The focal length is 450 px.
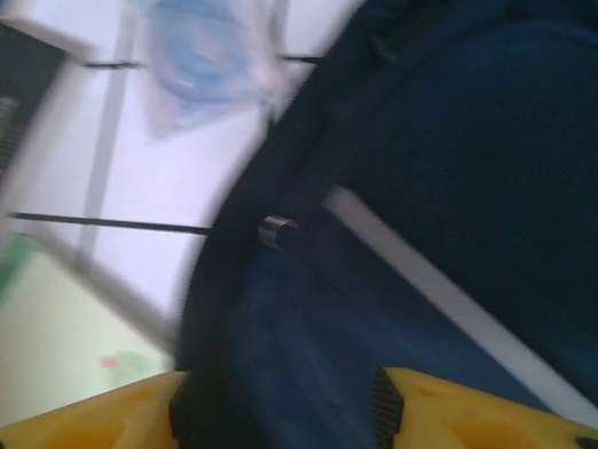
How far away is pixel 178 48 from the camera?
0.869 ft

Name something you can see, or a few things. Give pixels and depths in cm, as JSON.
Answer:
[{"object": "blurred packet", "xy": [195, 50], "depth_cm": 26.2}]

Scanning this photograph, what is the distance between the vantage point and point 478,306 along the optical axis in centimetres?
15.1

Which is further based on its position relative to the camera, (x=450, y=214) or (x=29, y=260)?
(x=29, y=260)

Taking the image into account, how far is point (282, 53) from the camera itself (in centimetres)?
25.1

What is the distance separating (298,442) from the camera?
0.157 meters

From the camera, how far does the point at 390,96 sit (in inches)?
6.72

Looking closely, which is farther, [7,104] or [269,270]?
[7,104]

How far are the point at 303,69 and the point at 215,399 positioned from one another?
173 mm

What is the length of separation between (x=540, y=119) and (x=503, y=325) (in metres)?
0.070

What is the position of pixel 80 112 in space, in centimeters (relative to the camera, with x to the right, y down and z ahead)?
(-13.7, -7.0, 27.5)

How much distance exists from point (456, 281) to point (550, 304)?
0.029 metres

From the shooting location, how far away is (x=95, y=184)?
26.2cm

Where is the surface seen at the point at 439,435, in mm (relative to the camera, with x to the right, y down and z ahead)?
(20, 30, 64)

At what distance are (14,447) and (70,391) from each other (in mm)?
196

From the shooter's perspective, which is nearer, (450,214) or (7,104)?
(450,214)

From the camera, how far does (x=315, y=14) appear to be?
253 mm

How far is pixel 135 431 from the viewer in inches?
2.54
